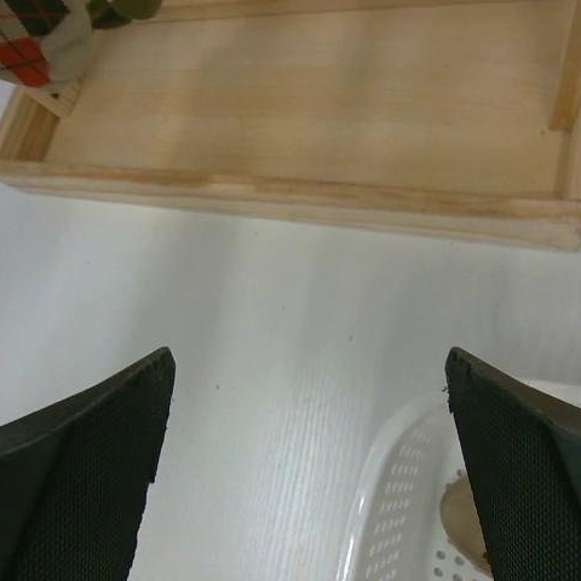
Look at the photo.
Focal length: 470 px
In this image, how far are the gripper's fingertips from the white perforated basket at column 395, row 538 (m)? Estimated at 0.208m.
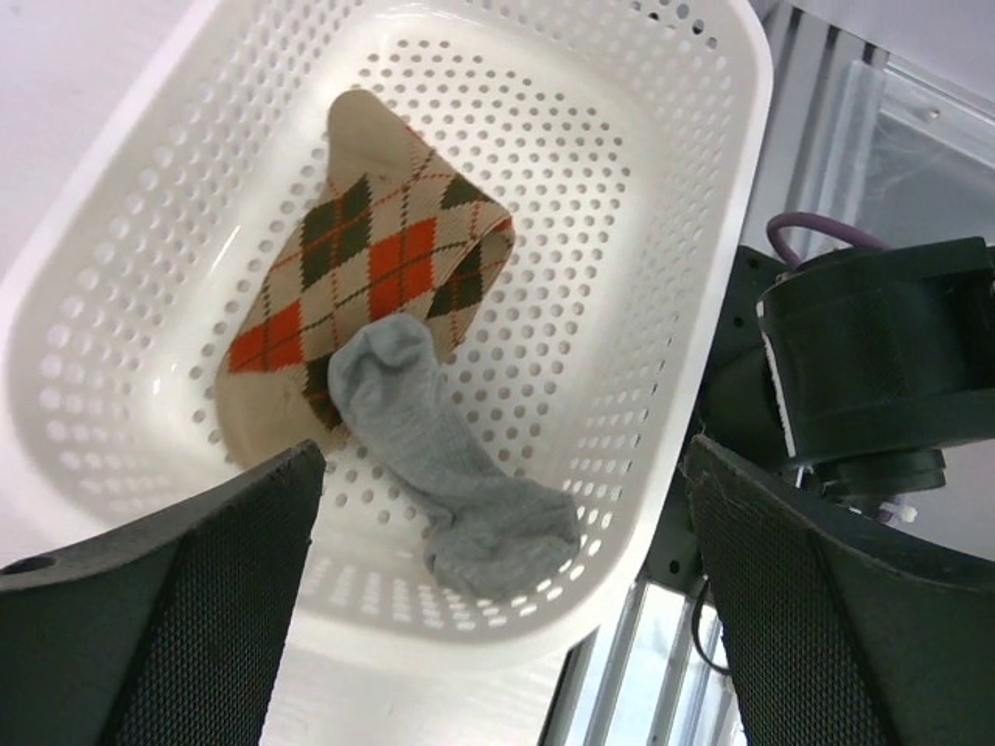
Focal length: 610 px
In this image, how far are the gripper's fingertips from the grey sock at column 506, row 532 (m)? Estimated at 0.115m.
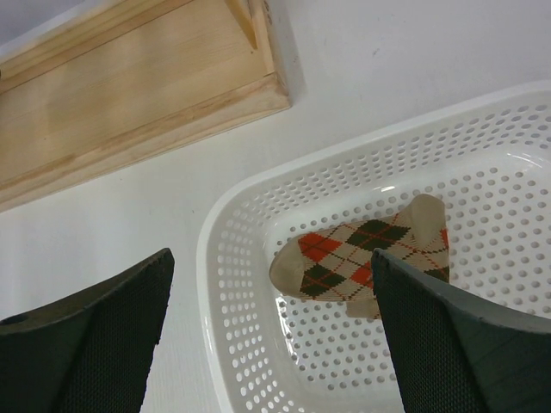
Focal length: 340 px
In this image, how far are the gripper's fingertips from the white perforated basket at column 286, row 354 (m)? Estimated at 0.232m.
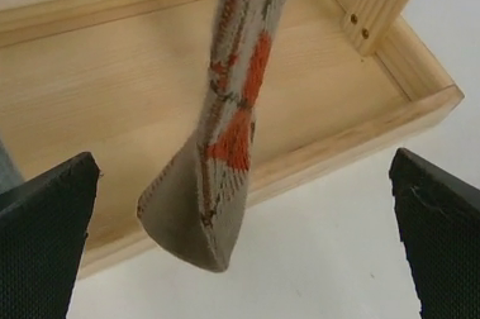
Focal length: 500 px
In this image, how far are the gripper's fingertips from the base tray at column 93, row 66 (m)? Estimated at 0.336m.
